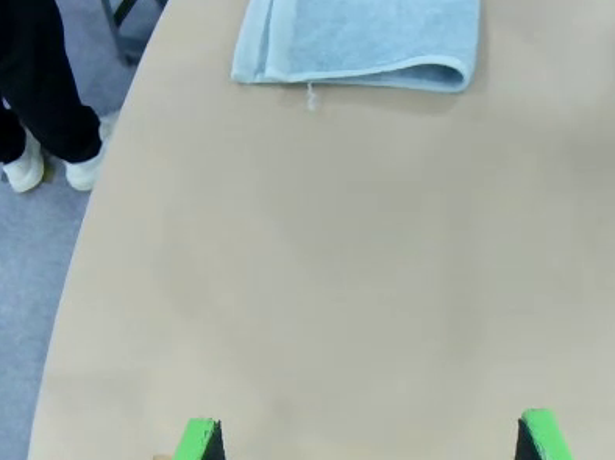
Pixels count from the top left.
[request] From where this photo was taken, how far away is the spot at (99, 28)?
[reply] 1.67m.
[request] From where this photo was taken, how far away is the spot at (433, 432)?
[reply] 0.31m.
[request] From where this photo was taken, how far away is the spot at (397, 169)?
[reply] 0.38m.
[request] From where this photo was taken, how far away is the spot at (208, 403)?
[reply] 0.34m.
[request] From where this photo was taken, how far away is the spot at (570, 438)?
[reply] 0.30m.
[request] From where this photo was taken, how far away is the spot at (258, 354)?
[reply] 0.34m.
